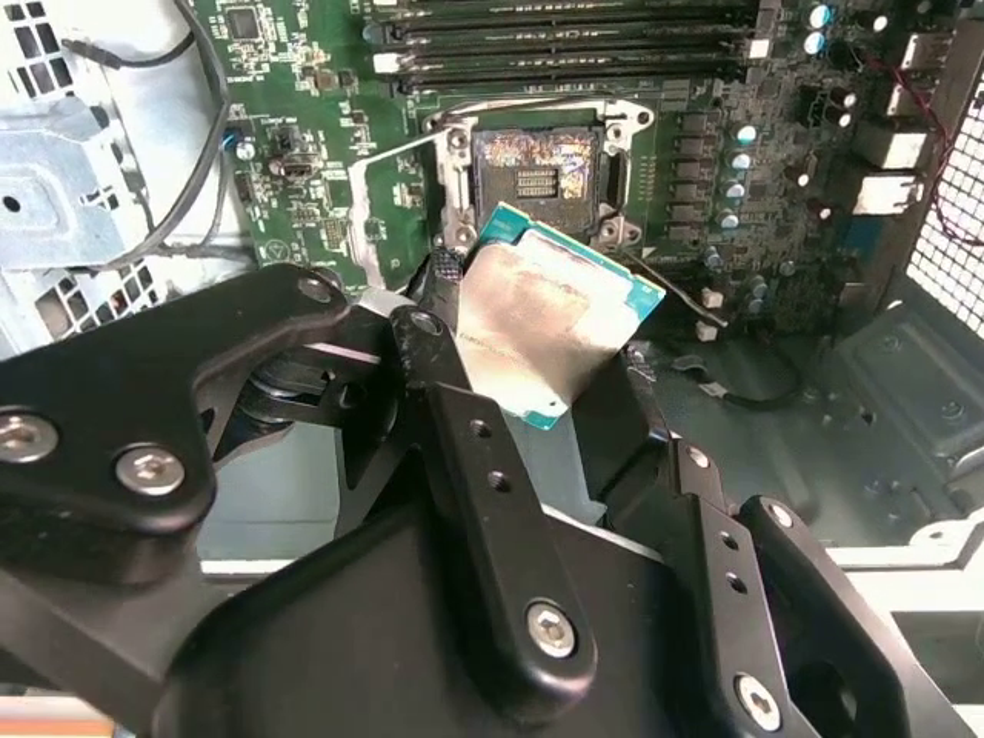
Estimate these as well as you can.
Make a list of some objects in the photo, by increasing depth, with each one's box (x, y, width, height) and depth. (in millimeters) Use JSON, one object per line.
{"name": "black cable", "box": [62, 31, 133, 38], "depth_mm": 259}
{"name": "green computer motherboard", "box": [195, 0, 755, 331], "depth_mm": 269}
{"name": "black cable", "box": [661, 340, 143, 72], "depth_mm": 317}
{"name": "black cable", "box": [148, 155, 107, 109], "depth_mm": 325}

